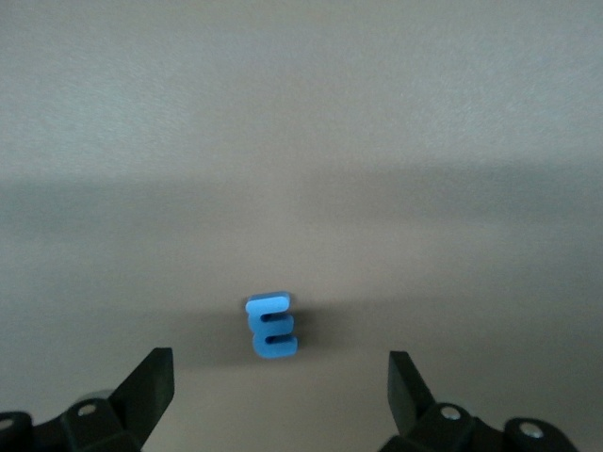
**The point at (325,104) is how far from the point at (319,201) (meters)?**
0.049 meters.

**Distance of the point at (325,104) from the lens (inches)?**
7.2 inches.

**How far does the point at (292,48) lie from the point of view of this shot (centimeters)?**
17.6 centimeters.

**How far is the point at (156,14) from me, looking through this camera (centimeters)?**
17.3 centimeters.

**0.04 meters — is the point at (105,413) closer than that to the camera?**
No.

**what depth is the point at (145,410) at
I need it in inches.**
4.9 inches.

